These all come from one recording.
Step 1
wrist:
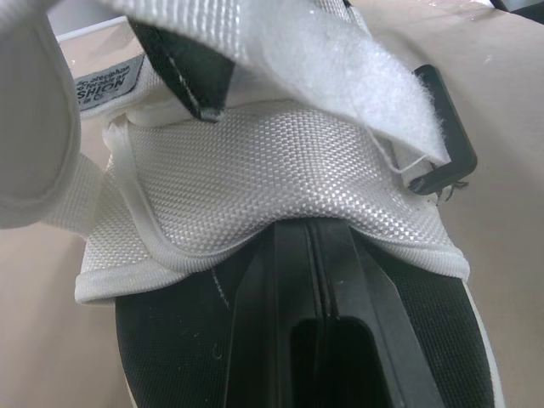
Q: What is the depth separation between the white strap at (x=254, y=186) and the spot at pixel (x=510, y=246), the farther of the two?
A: 0.020 metres
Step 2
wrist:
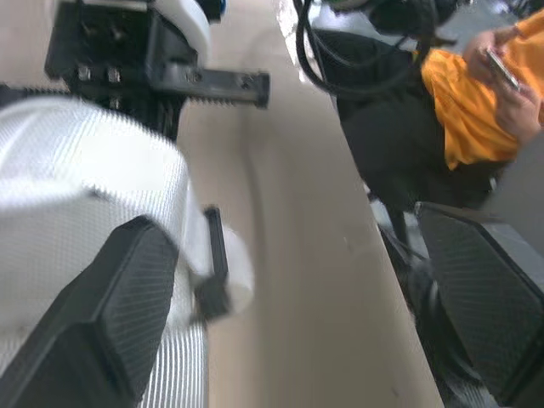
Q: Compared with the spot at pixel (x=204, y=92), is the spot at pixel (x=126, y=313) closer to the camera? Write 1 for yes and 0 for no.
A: 1
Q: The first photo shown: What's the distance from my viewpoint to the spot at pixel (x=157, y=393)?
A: 0.080 metres
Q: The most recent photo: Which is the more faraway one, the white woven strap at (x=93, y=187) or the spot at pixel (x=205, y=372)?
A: the spot at pixel (x=205, y=372)
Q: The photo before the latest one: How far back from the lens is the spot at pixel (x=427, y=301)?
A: 0.080 metres
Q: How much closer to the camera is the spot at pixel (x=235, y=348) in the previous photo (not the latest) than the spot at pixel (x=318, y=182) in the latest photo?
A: 0.158 metres
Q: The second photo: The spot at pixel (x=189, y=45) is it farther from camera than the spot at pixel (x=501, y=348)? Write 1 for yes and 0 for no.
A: 1
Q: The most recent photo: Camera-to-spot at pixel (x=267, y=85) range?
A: 0.144 metres
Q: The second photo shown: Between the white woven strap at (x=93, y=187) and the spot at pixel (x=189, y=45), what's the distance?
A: 0.088 metres
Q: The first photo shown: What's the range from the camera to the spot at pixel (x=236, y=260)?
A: 0.082 metres
